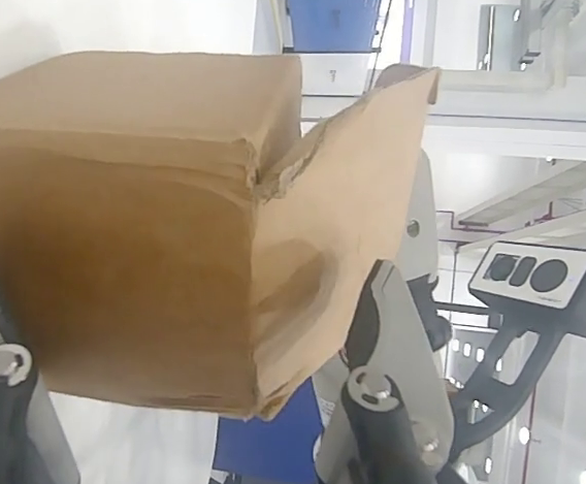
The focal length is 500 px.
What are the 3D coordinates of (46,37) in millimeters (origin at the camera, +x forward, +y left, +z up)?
(152, 80, 67)

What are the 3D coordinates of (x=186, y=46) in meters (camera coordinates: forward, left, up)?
(0.313, 0.067, 0.124)

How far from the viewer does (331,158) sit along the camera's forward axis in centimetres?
11.2

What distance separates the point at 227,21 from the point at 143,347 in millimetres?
385

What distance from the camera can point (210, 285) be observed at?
0.099 m

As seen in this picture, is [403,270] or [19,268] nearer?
[19,268]

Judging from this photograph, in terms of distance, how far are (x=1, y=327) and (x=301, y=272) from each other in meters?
0.064

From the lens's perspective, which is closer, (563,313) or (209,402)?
(209,402)

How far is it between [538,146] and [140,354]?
656.2 cm

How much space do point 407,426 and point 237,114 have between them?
67 mm

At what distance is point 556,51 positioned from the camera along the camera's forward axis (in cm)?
584.5

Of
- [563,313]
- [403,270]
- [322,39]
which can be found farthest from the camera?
[322,39]

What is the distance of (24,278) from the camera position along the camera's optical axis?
10.5 centimetres

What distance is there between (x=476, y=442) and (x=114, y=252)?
21.1 cm

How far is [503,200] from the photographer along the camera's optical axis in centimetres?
742.3

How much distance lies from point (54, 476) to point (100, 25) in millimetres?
173

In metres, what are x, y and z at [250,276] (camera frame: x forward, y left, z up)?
(0.097, 0.008, -0.007)

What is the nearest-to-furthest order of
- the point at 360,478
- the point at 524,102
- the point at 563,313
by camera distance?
the point at 360,478, the point at 563,313, the point at 524,102

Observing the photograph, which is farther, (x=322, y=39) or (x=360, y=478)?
(x=322, y=39)

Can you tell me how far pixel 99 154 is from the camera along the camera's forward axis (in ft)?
0.294

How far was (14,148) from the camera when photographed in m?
0.092

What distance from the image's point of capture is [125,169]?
0.090 m

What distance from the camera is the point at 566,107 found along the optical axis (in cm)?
572.9
